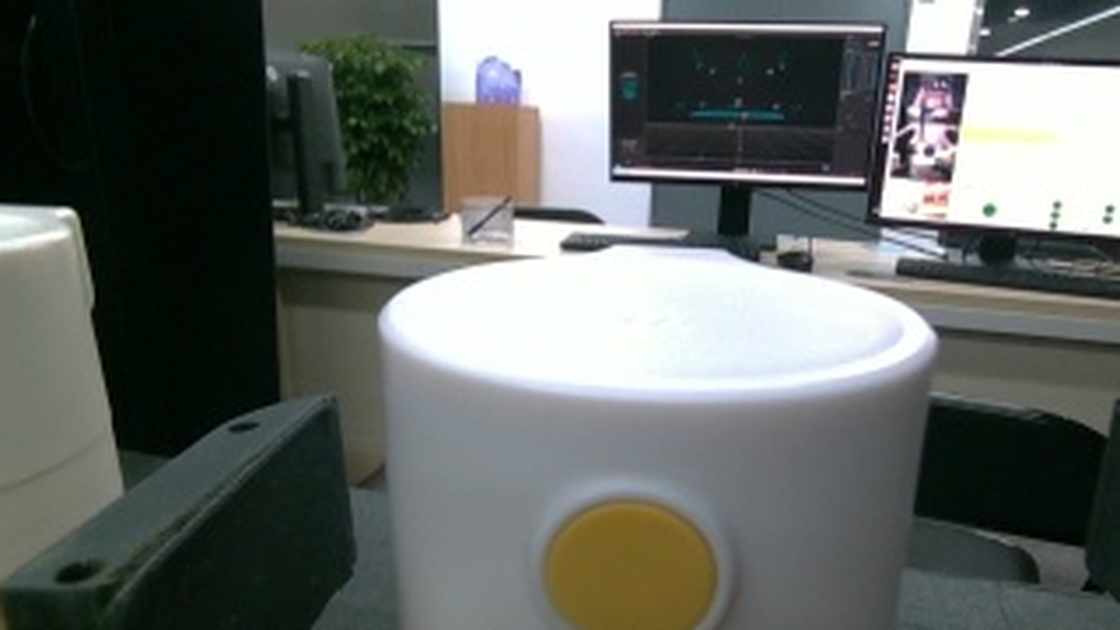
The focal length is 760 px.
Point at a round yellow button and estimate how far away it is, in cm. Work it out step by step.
Pixel: (631, 565)
Edges: (547, 575), (715, 575)
Span in the image = 715 - 547 = 168 px
Actual span ≈ 1.4 cm
Distance from the camera = focal length · actual span / span in the image = 760 · 1.4 / 168 = 6.3 cm
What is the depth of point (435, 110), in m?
4.686
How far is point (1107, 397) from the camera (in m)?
1.379
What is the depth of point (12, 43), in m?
1.233
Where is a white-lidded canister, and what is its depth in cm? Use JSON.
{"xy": [659, 400], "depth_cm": 5.9}
